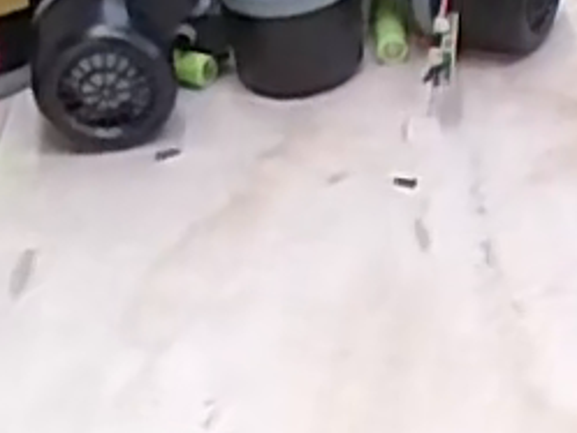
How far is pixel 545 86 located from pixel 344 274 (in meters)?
0.15

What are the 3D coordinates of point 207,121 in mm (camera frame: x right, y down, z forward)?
(-35, -42, 591)

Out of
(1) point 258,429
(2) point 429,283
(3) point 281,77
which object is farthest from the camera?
(3) point 281,77

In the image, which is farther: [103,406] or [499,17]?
[499,17]

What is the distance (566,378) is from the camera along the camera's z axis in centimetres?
42.4

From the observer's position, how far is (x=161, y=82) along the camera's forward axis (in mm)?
562

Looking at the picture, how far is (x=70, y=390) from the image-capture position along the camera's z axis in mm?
460

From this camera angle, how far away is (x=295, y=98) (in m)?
0.59

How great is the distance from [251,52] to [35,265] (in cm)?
15.0

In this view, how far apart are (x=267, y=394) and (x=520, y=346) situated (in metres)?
0.09

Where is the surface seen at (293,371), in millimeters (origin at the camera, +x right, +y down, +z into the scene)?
(2, 53, 444)

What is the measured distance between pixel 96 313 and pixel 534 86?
220 millimetres

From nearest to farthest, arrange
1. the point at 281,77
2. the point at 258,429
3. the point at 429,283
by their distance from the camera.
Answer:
the point at 258,429 → the point at 429,283 → the point at 281,77

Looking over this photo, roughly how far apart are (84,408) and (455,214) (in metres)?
0.16

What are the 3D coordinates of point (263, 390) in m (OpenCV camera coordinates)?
(-0.008, 0.059, 0.441)

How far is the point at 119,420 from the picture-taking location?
0.44m

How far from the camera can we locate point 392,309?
46.4cm

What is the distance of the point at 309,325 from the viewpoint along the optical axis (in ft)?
1.52

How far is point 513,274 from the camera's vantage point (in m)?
0.47

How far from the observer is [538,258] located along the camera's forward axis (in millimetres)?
480

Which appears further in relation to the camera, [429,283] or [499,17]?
[499,17]

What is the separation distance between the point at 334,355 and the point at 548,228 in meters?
0.11
